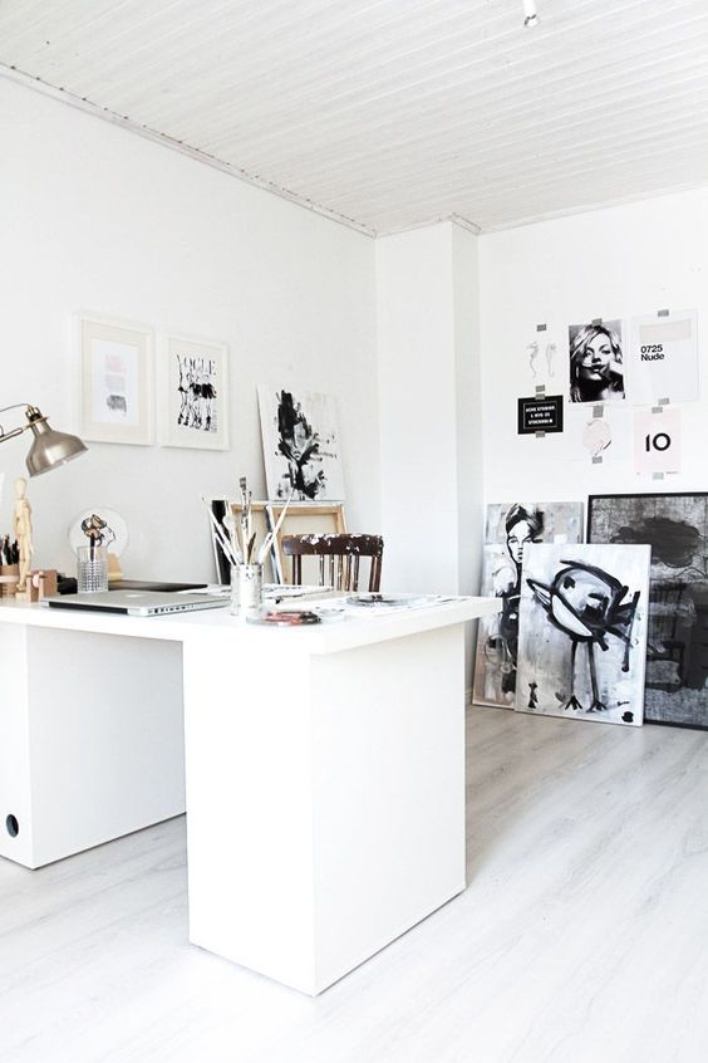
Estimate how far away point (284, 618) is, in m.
1.92
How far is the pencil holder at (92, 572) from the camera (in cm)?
259.4
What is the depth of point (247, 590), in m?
2.06
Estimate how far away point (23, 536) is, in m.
2.66
